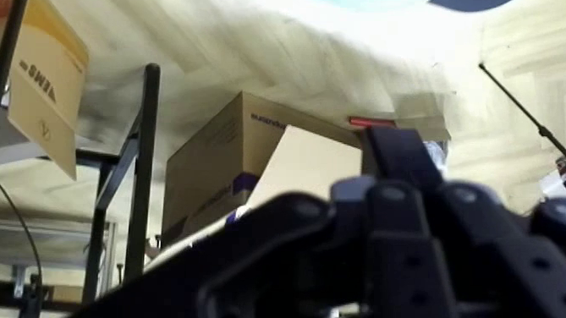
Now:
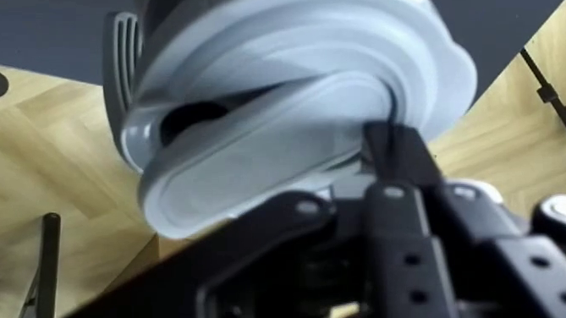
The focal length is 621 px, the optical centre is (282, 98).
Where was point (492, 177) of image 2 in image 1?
[564, 72]
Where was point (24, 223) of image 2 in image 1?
[129, 71]
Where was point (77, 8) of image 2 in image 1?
out of view
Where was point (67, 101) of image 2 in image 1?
out of view
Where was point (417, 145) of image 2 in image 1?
on the gripper
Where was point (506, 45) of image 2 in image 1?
out of view
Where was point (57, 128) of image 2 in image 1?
out of view
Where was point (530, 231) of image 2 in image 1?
on the gripper
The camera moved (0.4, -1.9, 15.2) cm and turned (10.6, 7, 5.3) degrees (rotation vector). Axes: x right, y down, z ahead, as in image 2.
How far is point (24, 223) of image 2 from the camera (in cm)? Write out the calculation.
Same point in image 1: (129, 71)
Lens distortion: small
Without the rotation = (129, 71) rotated by (-10.6, -7, -5.3) degrees = (47, 206)
Parallax in x = 47 - 24 = 23 px
Pixels from centre = 47 - 282 = -235 px
Depth = (focal length * move right - pixels from centre * move ahead) / parallax = (621 * 0.4 - (-235) * 15.2) / 23 = (248.4 - (-3572)) / 23 = 3820.4 / 23 = 166.1 cm
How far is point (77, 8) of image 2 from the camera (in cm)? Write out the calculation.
Same point in image 1: out of view, so can't triangulate
Depth by eye ≈ 39.3 cm
